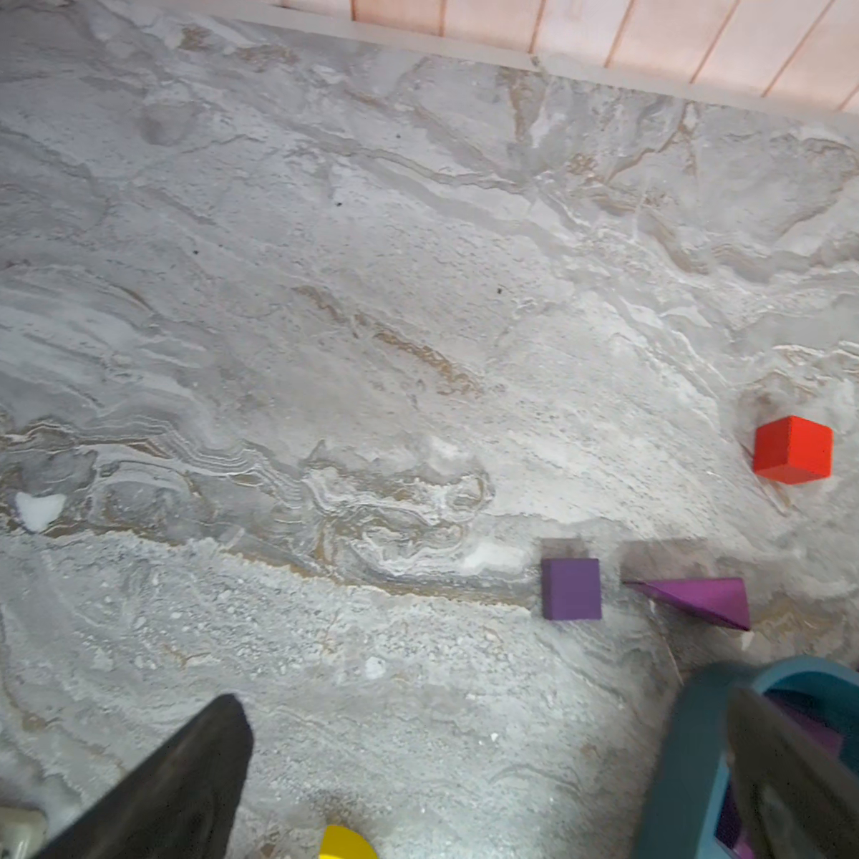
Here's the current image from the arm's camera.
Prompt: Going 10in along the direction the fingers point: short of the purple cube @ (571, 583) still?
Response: No

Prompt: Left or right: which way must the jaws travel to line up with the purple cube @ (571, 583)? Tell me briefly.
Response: Should be right.

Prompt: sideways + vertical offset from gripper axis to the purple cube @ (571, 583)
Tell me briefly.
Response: It's 1.8in right and 3.6in down.

